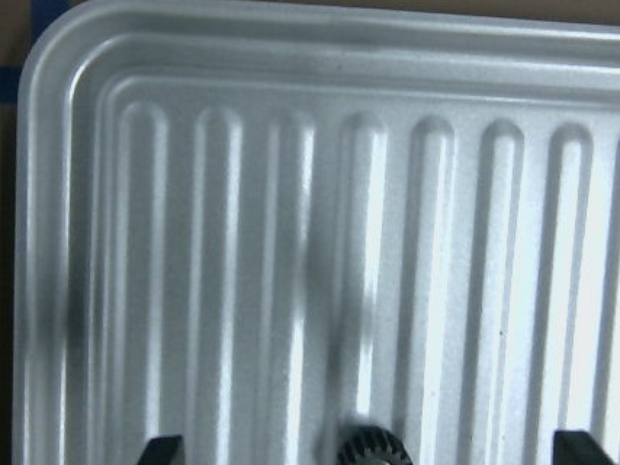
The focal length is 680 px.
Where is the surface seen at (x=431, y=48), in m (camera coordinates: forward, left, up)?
(0.183, -0.033, 0.050)

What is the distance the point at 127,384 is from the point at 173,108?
0.08m

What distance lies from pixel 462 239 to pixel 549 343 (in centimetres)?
4.1

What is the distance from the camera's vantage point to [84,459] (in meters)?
0.19

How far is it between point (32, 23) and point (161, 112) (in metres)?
0.04

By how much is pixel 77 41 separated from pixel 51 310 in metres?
0.07

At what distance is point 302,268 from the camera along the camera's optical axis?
18.9 cm

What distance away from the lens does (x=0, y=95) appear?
7.08 inches

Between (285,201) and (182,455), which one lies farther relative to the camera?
(285,201)

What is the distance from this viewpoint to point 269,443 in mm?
195

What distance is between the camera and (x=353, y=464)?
0.19 meters

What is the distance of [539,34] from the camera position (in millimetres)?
178

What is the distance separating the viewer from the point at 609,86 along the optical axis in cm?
18.9

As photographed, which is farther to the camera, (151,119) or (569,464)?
(151,119)

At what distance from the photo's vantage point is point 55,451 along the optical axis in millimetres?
190

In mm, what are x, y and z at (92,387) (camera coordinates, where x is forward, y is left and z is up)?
(189, 60, -43)

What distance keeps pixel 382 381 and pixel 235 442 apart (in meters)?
0.04

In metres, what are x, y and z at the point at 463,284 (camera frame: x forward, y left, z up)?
(0.193, -0.044, -0.015)

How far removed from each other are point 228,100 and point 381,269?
0.207 ft

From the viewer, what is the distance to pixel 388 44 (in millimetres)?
181
